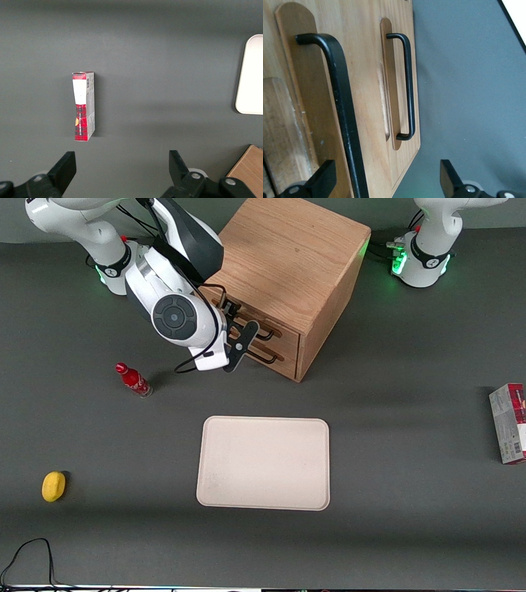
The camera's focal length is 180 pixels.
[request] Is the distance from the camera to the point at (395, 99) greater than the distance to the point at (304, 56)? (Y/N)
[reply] Y
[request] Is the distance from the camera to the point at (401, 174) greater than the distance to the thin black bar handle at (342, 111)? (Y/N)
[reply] Y
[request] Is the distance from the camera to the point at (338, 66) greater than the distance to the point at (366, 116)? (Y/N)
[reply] N
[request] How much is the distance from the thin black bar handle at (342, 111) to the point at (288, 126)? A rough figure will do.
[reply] 45mm
